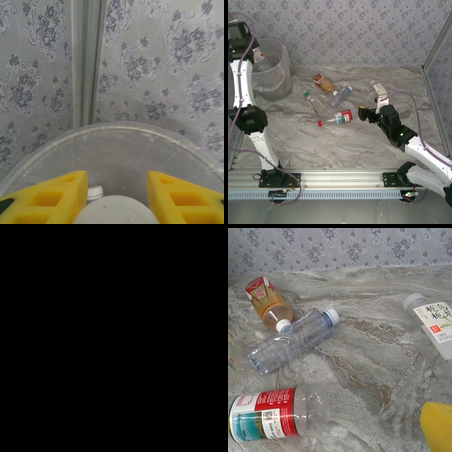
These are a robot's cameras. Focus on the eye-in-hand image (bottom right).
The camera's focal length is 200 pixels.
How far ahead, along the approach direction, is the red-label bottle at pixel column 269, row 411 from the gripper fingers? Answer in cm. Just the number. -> 11.8
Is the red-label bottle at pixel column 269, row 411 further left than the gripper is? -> yes
